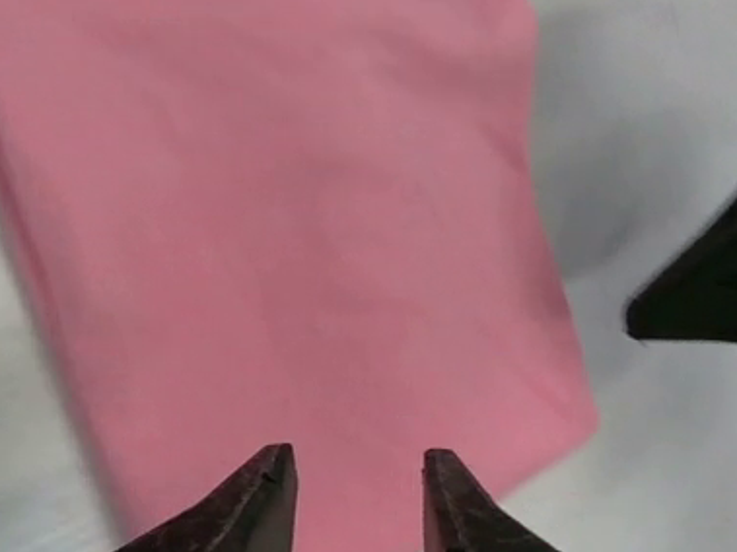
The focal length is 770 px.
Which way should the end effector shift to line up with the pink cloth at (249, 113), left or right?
left
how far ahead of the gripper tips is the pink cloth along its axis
around 5.6 in
